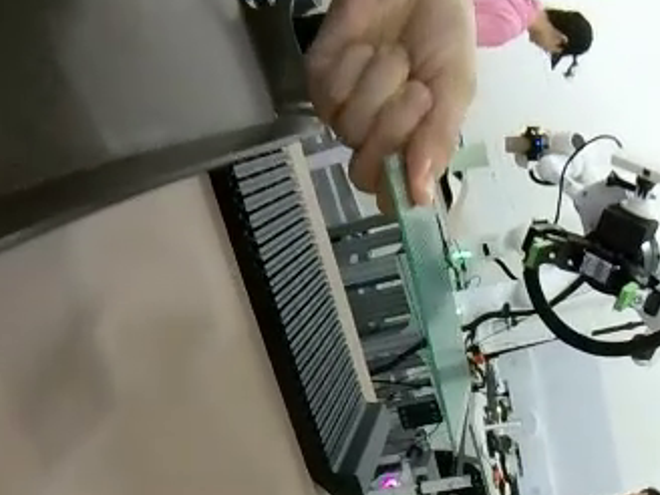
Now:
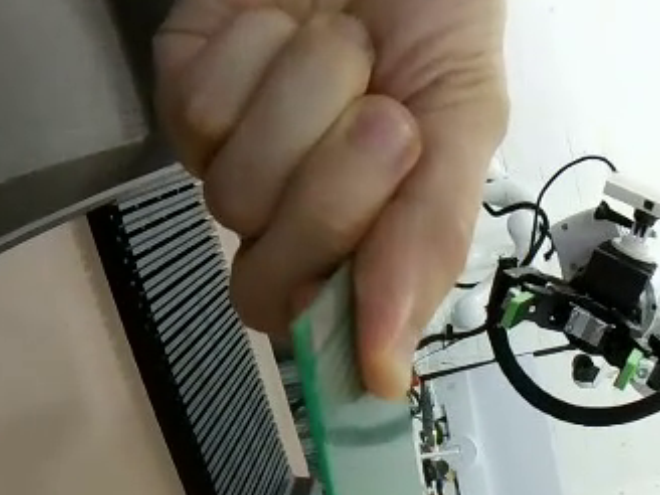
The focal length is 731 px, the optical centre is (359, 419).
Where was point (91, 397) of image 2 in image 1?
[217, 310]
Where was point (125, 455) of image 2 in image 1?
[240, 357]
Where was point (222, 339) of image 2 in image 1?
[310, 282]
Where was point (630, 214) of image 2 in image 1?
[633, 180]
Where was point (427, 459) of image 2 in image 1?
[490, 431]
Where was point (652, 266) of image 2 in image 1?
[653, 222]
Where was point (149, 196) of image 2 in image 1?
[254, 169]
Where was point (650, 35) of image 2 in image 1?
out of view
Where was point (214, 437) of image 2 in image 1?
[304, 354]
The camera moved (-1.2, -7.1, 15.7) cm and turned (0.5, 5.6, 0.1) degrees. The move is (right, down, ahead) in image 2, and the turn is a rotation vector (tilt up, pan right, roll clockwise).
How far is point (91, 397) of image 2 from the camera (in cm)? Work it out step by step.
In image 1: (217, 310)
Lens distortion: too large to triangulate
Depth by eye ≈ 42.5 cm
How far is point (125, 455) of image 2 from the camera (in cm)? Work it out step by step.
In image 1: (240, 357)
Lens distortion: too large to triangulate
Depth by eye ≈ 45.7 cm
